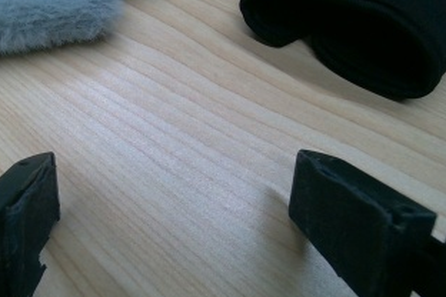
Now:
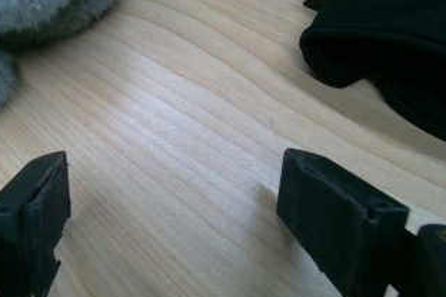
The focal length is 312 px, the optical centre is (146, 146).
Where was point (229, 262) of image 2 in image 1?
[174, 193]
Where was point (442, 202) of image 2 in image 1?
[362, 137]
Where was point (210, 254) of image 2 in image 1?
[157, 188]
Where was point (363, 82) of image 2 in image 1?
[298, 41]
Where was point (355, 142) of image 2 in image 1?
[289, 91]
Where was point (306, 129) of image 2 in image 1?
[247, 81]
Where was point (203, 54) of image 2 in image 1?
[155, 22]
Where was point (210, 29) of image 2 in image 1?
[163, 0]
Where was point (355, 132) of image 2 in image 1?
[290, 83]
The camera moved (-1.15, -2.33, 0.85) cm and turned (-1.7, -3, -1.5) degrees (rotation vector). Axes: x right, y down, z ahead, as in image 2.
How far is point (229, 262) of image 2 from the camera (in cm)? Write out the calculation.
Same point in image 1: (174, 193)
Lens distortion: small
Corrected for the turn = (174, 193) rotated by (1.7, 3, 1.5) degrees = (189, 185)
Shift in y = 185 - 262 = -77 px
Pixels from centre = 185 - 146 = 39 px
Depth = (focal length · move down - pixels from centre · move ahead) / shift = (312 · (-2.33) - 39 · 0.85) / (-77) = (-726.96 - 33.15) / (-77) = -760.11 / (-77) = 9.9 cm
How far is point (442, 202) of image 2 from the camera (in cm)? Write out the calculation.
Same point in image 1: (362, 137)
Lens distortion: small
Corrected for the turn = (362, 137) rotated by (1.7, 3, 1.5) degrees = (388, 133)
Shift in y = 133 - 202 = -69 px
Pixels from centre = 133 - 146 = -13 px
Depth = (focal length · move down - pixels from centre · move ahead) / shift = (312 · (-2.33) - (-13) · 0.85) / (-69) = (-726.96 - (-11.05)) / (-69) = -715.91 / (-69) = 10.4 cm
